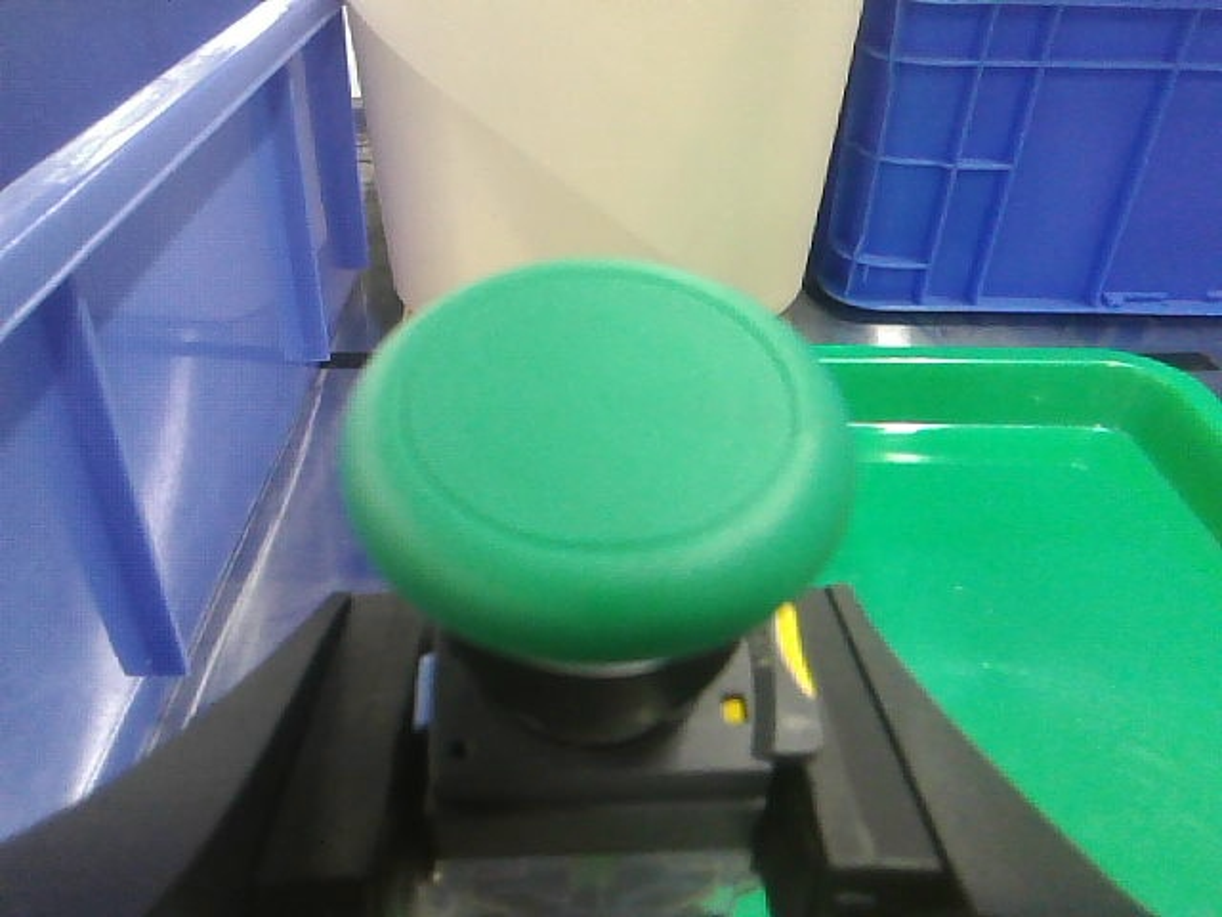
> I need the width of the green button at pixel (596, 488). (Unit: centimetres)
A gripper closing on the green button at pixel (596, 488) needs an opening of about 4.0 cm.
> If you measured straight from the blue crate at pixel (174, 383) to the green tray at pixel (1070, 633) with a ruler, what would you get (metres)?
The distance separating the blue crate at pixel (174, 383) and the green tray at pixel (1070, 633) is roughly 0.311 m.
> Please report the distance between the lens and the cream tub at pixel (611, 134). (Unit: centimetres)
The cream tub at pixel (611, 134) sits 43.4 cm from the camera.
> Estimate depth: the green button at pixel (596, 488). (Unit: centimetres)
In camera coordinates, the green button at pixel (596, 488) has a depth of 7.0 cm.
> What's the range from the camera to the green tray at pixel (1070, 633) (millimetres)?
Looking through the camera, the green tray at pixel (1070, 633) is about 330 mm away.
